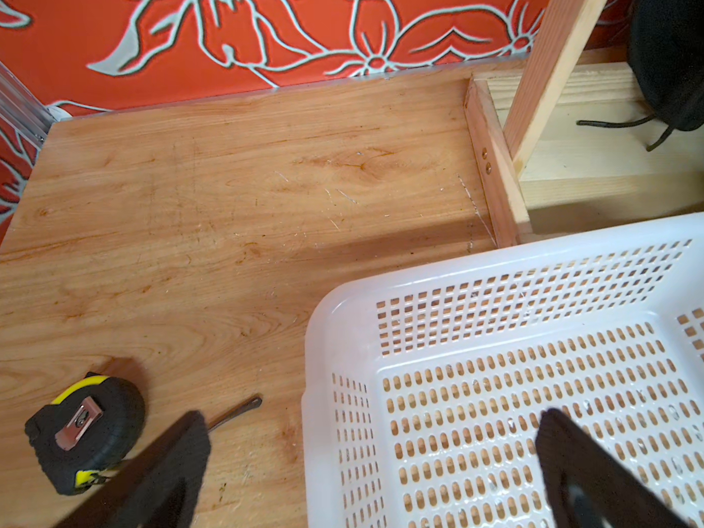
Question: On which side of the tape measure, left or right as the camera sees it, should a brace go so it doesn't tip when the gripper pulls it sideways?
A: right B: left
Answer: A

Question: Which vertical edge of the frame is not the closest one to the tape measure, left or right?
A: left B: right
Answer: B

